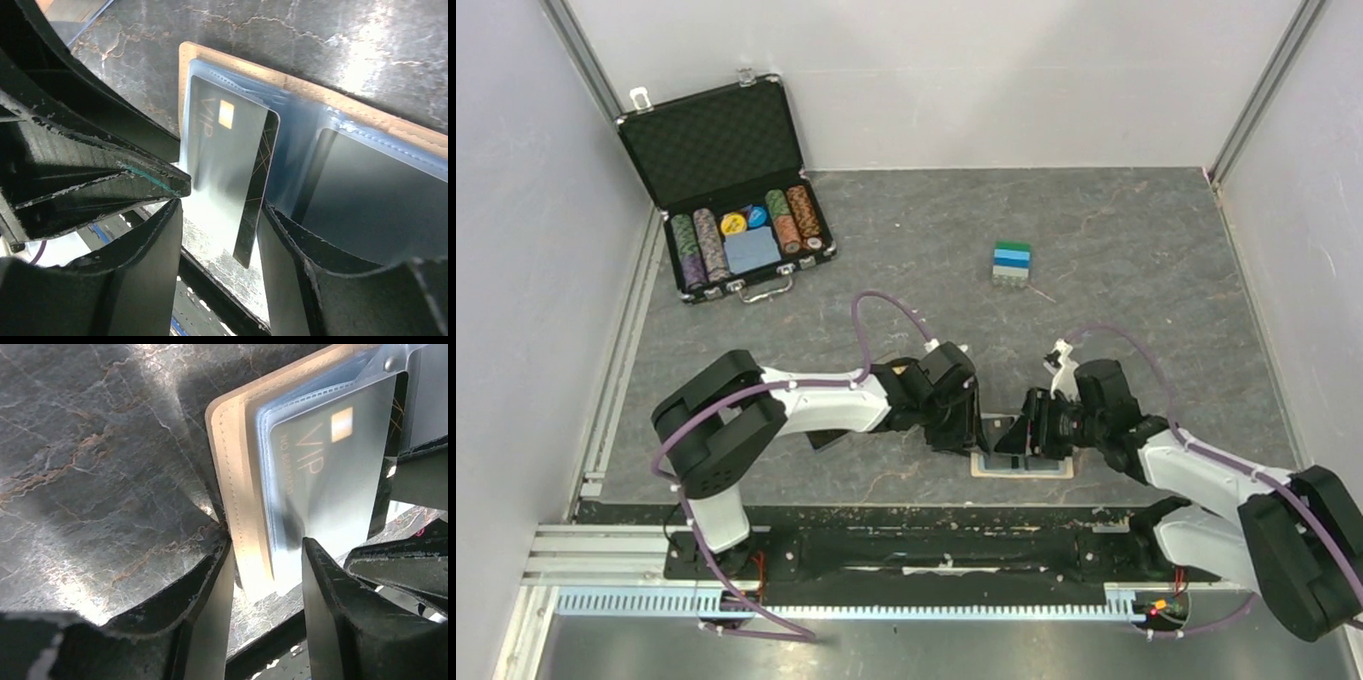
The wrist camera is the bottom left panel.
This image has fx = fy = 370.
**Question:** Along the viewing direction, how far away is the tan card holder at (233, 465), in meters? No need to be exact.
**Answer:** I'd say 0.12 meters.

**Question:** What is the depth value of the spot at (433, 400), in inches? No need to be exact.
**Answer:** It's roughly 6 inches from the lens.

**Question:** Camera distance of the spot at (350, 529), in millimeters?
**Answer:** It's 164 millimeters away.

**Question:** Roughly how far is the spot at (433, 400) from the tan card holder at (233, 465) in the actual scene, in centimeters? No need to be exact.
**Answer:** roughly 9 centimeters

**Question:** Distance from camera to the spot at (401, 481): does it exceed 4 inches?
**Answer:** Yes

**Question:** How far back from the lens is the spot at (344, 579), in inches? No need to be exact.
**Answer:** Looks like 4 inches.

